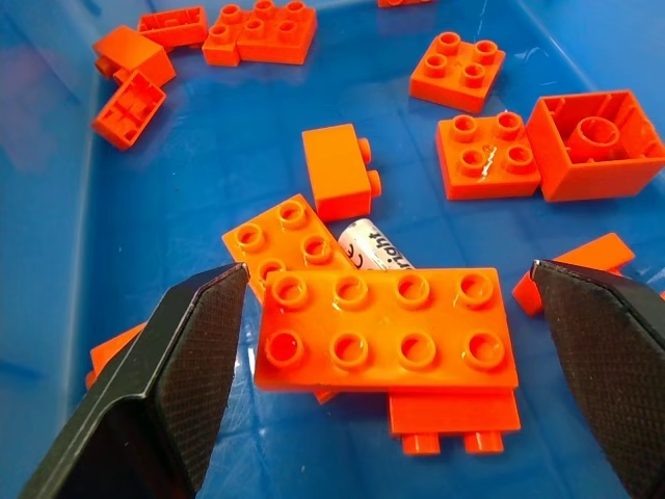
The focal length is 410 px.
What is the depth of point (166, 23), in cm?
19.7
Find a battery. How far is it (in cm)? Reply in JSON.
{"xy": [366, 244], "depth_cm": 12.9}
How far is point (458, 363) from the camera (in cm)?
9.6
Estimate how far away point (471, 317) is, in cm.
10.0
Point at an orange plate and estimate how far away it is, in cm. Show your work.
Location: (354, 330)
Endpoints: (261, 332), (507, 328)
Apparent span = √((507 − 261)² + (332 − 328)²) = 246 px
Actual span ≈ 6.0 cm
Depth = focal length × actual span ÷ apparent span = 410 × 6.0 ÷ 246 = 10.0 cm
